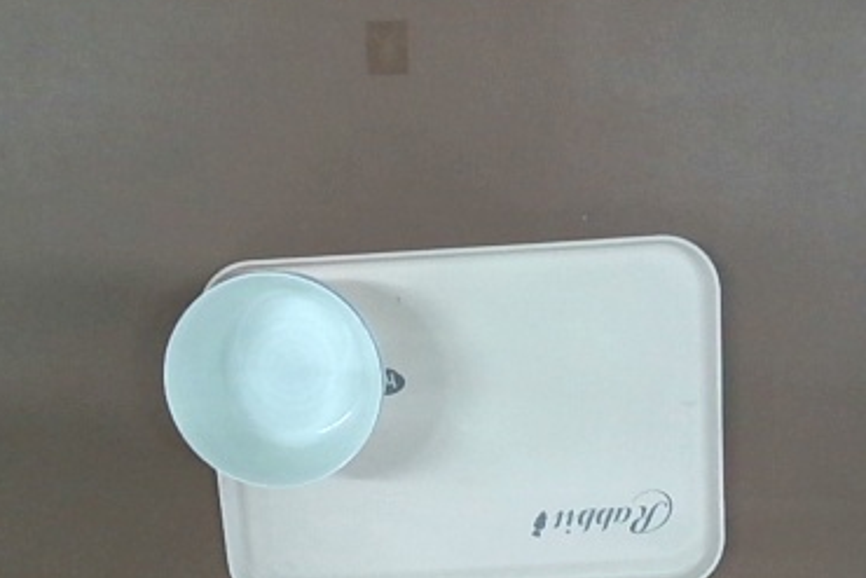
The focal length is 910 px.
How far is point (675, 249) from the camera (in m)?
0.532
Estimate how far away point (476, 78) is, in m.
0.520
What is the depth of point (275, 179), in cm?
53.3
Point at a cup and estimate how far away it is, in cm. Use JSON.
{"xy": [277, 375], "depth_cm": 53.8}
